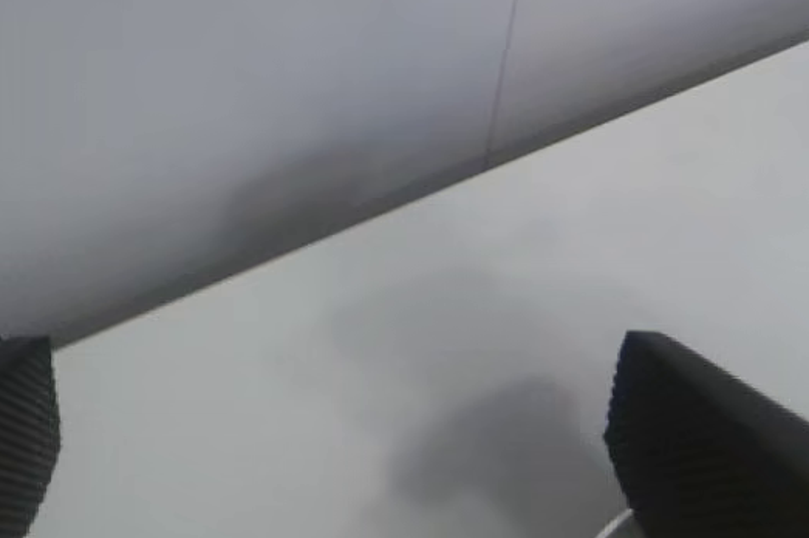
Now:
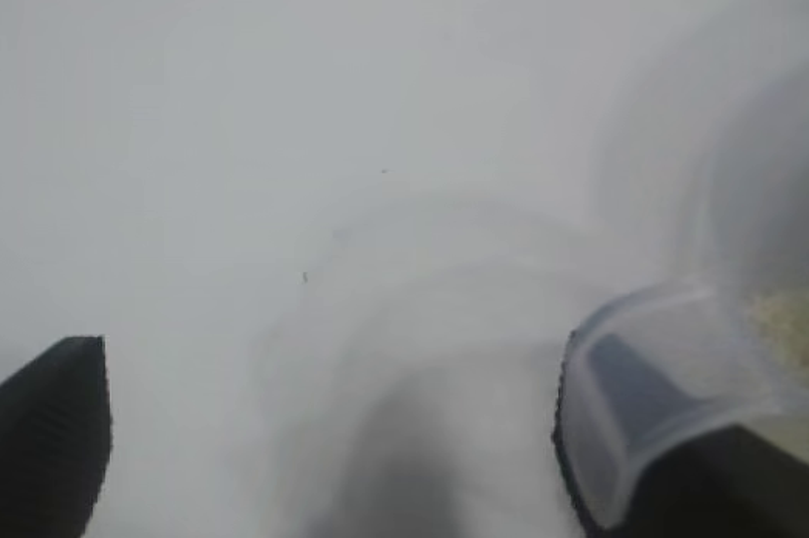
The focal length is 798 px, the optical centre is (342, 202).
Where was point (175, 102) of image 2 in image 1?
out of view
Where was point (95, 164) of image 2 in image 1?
out of view
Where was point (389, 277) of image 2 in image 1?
out of view
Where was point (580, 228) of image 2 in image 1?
out of view
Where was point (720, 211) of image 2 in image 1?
out of view
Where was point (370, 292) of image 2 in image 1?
out of view
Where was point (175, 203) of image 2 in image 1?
out of view
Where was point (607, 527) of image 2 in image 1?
on the gripper
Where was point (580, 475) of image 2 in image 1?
on the gripper
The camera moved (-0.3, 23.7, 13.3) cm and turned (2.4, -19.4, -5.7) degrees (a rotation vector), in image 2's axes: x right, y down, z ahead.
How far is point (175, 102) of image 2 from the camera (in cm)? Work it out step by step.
Match in image 1: out of view, so can't triangulate
Estimated depth ≈ 27.1 cm
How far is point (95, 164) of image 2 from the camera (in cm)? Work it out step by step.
Match in image 1: out of view, so can't triangulate
Estimated depth ≈ 25.7 cm
